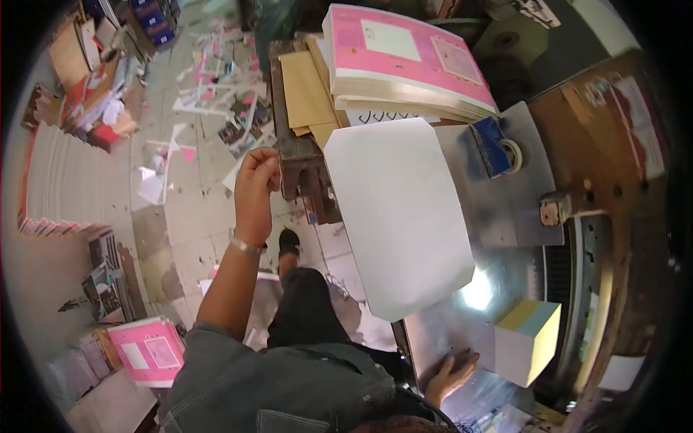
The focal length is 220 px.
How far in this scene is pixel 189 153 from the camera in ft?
3.289

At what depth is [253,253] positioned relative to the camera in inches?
12.42

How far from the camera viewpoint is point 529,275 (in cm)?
61.5

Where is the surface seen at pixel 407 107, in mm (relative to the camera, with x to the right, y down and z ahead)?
(177, -290, 522)

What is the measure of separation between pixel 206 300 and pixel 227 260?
3.09 inches

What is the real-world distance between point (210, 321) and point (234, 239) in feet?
0.459

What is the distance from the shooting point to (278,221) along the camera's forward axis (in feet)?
3.689

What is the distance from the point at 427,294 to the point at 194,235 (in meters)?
1.137

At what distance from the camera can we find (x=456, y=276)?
0.377m

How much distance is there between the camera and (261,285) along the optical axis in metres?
1.069

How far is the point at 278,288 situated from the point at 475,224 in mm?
946

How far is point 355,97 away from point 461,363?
686mm

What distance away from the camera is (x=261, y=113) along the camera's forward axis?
1140 mm

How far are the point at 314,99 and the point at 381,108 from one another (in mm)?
172

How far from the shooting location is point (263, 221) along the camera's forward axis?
306 millimetres

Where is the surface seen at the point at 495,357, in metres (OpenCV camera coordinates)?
(0.445, 0.403, 0.430)

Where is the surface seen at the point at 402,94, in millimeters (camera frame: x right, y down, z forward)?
(155, -310, 488)

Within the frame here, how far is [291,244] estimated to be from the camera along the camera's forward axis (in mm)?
1123
